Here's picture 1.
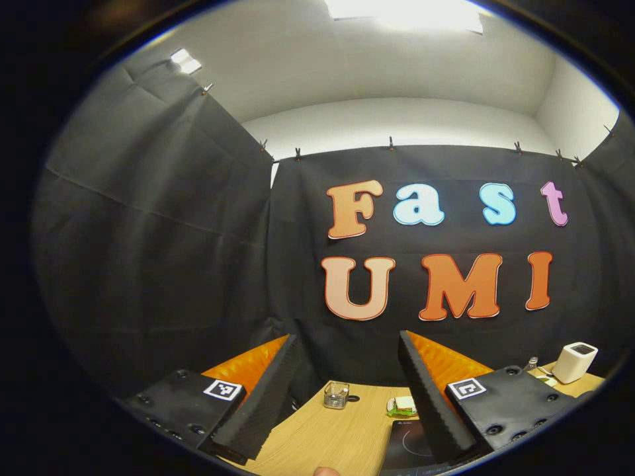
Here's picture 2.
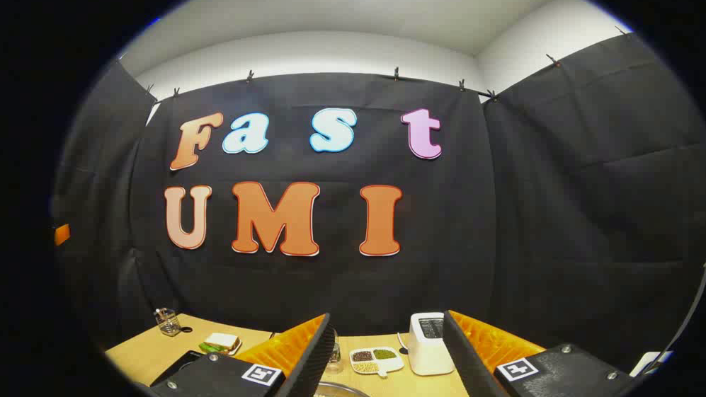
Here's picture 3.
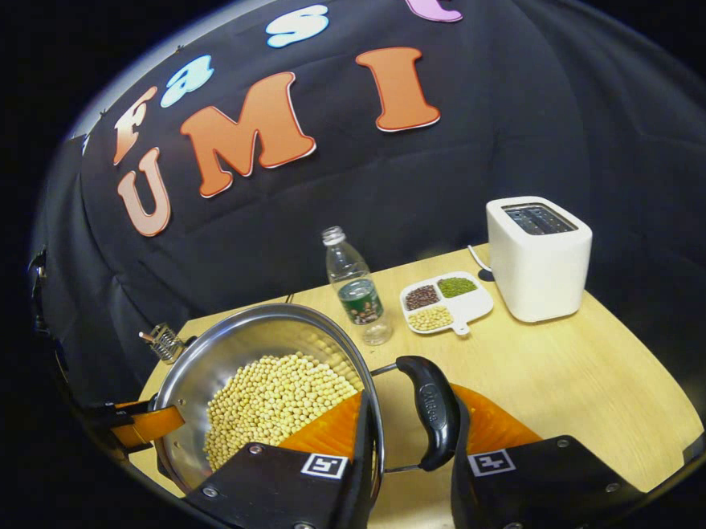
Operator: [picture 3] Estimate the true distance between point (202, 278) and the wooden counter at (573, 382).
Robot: Roughly 946 millimetres in a straight line.
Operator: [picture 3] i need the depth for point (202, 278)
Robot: 745 millimetres.
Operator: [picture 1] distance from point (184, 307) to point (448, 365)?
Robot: 725 millimetres
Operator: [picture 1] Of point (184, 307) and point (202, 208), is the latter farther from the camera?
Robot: Yes.
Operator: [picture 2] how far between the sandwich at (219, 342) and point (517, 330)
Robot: My estimate is 1072 millimetres.
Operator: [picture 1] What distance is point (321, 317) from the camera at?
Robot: Estimated at 950 millimetres.
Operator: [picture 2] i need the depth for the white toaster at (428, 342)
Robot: The depth is 406 millimetres.
